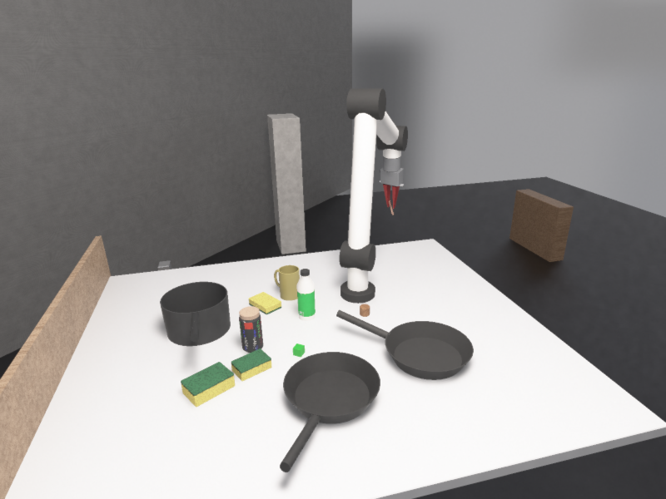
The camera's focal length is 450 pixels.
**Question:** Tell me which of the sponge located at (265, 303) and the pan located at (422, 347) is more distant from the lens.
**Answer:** The sponge

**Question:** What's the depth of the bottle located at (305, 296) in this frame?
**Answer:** ~1.41 m

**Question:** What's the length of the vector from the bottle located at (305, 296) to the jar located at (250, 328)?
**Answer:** ~0.23 m

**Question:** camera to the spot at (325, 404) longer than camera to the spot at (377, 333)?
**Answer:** No

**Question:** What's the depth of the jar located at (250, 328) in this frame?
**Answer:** ~1.25 m

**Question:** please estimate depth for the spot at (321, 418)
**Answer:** ~1.01 m

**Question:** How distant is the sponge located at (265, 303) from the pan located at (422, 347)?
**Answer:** ~0.54 m

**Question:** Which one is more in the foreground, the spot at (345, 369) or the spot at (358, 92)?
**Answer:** The spot at (345, 369)

